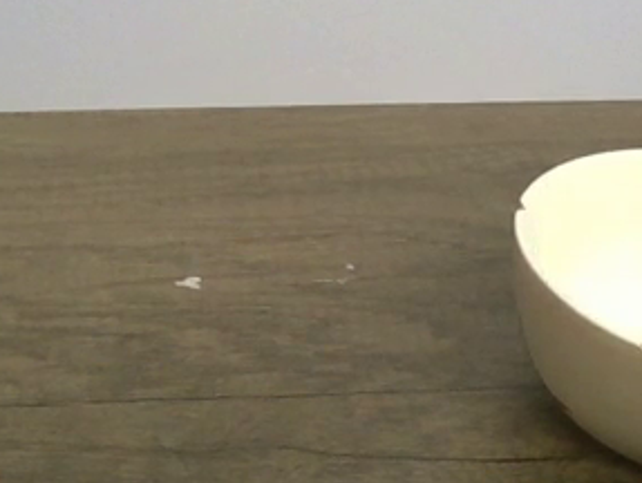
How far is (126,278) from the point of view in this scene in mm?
342

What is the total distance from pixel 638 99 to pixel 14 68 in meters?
0.34

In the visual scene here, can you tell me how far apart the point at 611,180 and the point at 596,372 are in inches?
3.53

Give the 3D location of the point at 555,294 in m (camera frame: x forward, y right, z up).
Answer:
(0.230, 0.061, -0.014)

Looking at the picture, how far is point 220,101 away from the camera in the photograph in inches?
18.85

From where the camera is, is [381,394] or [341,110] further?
[341,110]

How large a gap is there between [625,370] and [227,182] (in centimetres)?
23.2

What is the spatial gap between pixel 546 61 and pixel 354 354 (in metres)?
0.25

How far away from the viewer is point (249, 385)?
0.955 ft

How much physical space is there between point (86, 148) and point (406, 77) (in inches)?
6.81

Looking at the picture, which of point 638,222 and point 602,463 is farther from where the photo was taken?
point 638,222

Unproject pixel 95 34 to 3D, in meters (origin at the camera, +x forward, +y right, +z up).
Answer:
(0.455, -0.117, 0.106)

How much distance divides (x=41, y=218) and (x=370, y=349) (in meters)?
0.16

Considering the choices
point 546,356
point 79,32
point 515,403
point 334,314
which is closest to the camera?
point 546,356

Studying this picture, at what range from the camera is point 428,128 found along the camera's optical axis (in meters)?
0.46

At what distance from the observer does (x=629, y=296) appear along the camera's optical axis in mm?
302

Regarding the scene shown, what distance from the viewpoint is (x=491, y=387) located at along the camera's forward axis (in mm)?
293

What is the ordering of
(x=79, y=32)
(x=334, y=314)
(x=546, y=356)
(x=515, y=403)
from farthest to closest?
(x=79, y=32) → (x=334, y=314) → (x=515, y=403) → (x=546, y=356)

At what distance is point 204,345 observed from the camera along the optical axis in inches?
12.18

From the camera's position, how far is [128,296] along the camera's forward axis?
0.33 meters

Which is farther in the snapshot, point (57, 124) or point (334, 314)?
point (57, 124)

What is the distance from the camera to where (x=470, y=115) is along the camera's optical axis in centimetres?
47.6

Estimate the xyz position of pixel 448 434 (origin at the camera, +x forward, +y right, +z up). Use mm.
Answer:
(274, 40, -61)
